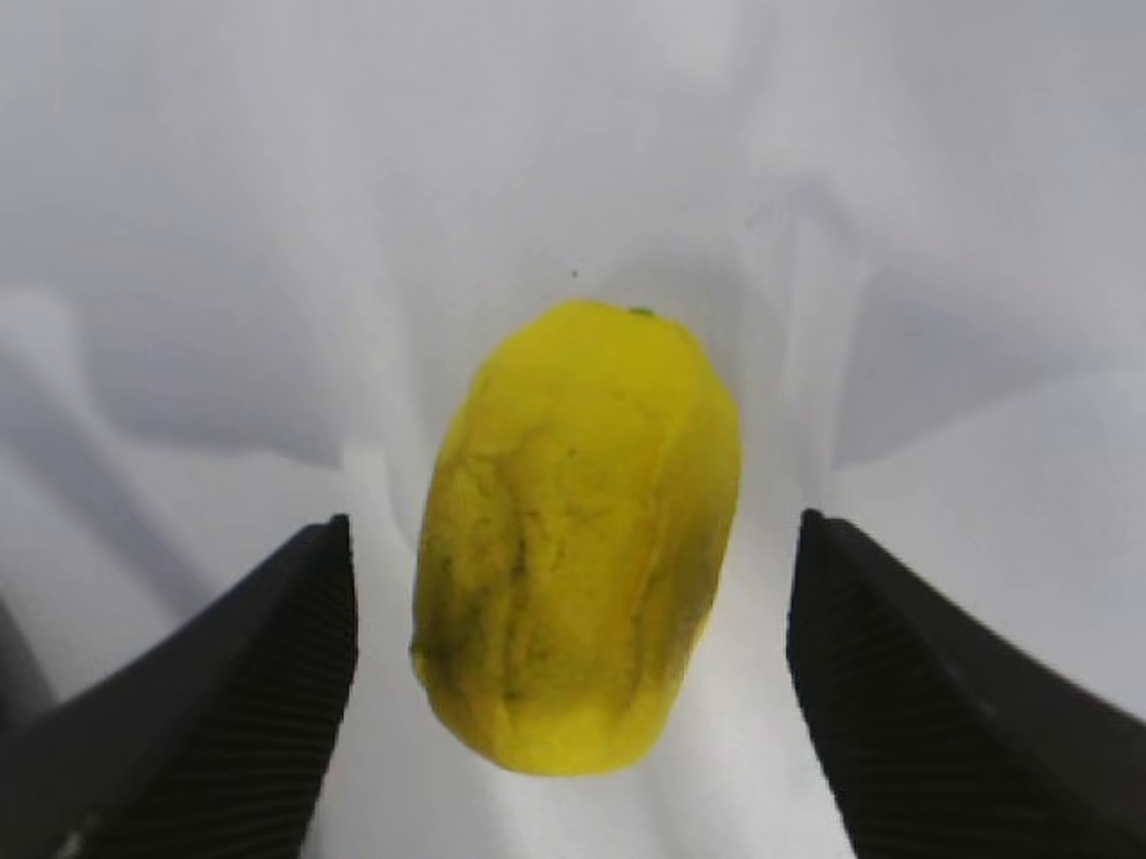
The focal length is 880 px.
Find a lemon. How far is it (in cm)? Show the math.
Pixel: (573, 539)
Opposite edges: (518, 772), (629, 309)
Span in the image = sqrt((629 - 518)^2 + (772 - 309)^2) = 476 px
Real span: about 6.3 cm
Distance from the camera = focal length * real span / span in the image = 880 * 6.3 / 476 = 11.6 cm
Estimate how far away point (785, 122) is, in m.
0.144
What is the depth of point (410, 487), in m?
0.154
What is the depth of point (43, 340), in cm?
16.2
